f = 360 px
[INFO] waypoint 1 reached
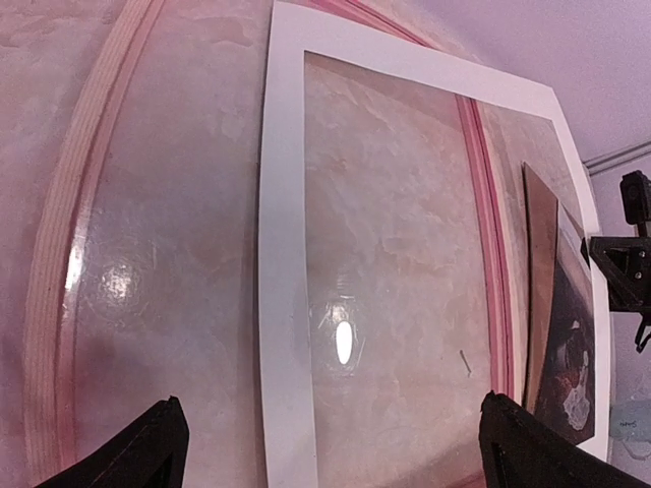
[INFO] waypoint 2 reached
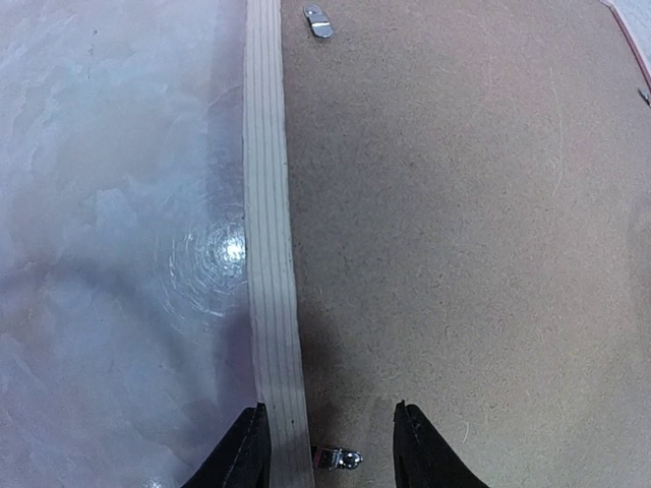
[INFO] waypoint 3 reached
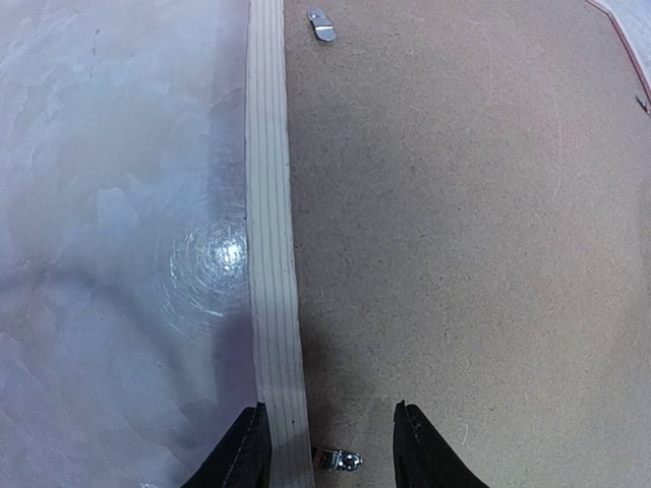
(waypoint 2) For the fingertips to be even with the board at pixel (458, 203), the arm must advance 0.065 m.
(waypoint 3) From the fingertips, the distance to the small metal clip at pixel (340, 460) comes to 0.026 m.
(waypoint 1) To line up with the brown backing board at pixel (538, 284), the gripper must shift right.
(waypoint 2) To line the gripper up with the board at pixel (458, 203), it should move 0.051 m to the right and 0.042 m up.
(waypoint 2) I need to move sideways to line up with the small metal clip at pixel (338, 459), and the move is 0.003 m to the right.
